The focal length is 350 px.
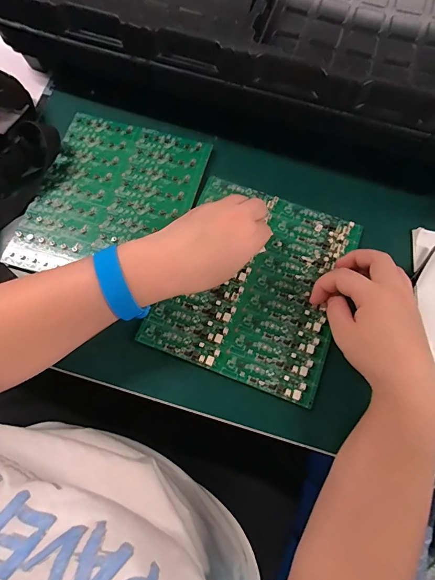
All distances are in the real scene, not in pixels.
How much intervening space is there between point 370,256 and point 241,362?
15.5 cm

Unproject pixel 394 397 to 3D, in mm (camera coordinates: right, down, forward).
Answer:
(136, 82, 267)

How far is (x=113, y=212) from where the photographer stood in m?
0.37

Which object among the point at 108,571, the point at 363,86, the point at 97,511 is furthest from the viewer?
the point at 363,86

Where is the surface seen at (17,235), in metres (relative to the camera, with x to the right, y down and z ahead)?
(-0.210, -0.057, 0.366)

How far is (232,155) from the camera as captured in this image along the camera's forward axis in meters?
0.41

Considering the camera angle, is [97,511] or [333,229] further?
[333,229]

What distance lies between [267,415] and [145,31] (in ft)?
1.24

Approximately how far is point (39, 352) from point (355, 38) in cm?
43.3

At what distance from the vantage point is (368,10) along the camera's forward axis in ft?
1.24

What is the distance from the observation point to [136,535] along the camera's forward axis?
23.5 cm

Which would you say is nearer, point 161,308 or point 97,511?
point 97,511

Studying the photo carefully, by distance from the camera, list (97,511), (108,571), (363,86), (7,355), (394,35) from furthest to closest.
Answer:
(394,35) > (363,86) > (7,355) > (97,511) > (108,571)

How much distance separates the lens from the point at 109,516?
24.0 cm

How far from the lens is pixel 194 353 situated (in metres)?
0.33

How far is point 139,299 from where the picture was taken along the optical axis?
0.28 meters

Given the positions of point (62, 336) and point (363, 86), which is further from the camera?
point (363, 86)

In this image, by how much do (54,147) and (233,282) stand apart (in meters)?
0.25

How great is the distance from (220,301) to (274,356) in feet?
0.24

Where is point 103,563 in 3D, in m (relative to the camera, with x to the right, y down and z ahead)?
(-0.067, 0.162, 0.206)

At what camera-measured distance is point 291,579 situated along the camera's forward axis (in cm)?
29.8

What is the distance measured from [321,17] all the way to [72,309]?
394 mm

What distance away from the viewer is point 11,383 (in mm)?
287
